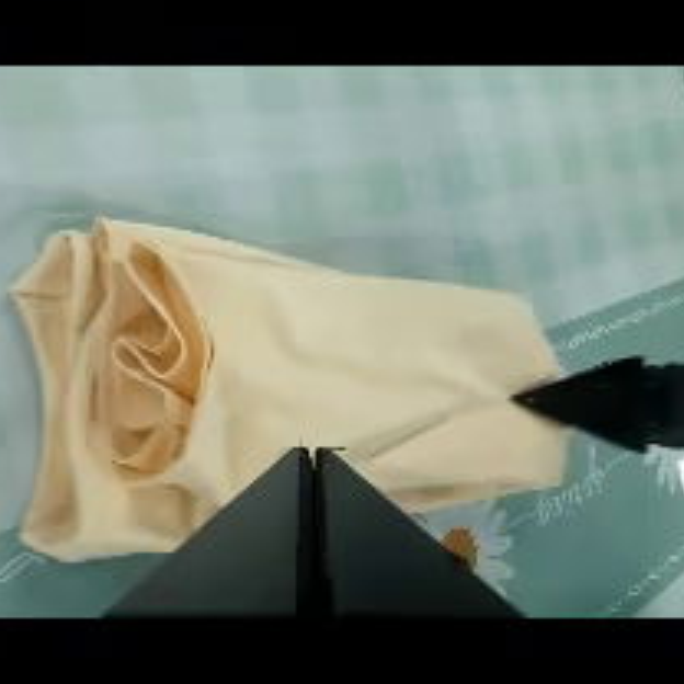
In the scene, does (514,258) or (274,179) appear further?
(514,258)

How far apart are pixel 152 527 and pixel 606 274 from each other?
482 millimetres

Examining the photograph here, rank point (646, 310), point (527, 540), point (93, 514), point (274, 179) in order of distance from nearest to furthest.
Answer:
point (93, 514) < point (274, 179) < point (527, 540) < point (646, 310)

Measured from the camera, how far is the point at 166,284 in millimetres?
433

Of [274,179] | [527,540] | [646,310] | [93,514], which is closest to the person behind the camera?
[93,514]

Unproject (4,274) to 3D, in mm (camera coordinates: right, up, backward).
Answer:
(-169, 34, -393)

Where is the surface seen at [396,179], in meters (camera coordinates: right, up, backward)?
(0.039, 0.117, -0.570)

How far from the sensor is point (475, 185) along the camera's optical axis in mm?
622

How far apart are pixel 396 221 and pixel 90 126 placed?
0.737ft

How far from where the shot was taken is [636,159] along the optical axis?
30.38 inches

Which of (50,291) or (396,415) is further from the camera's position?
(396,415)

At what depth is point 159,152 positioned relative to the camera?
455 mm

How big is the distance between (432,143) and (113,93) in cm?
25.0

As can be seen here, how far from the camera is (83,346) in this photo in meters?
0.41

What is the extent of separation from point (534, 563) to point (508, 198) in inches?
11.48

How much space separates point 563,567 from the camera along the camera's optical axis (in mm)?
640

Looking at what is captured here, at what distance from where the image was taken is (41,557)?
1.271ft

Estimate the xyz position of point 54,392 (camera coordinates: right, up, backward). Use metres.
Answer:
(-0.148, -0.026, -0.402)

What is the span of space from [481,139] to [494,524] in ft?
0.99

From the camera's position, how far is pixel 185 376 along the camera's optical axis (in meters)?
0.43

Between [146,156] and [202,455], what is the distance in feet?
0.57

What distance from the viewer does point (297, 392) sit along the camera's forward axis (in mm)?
478

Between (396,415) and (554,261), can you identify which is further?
(554,261)
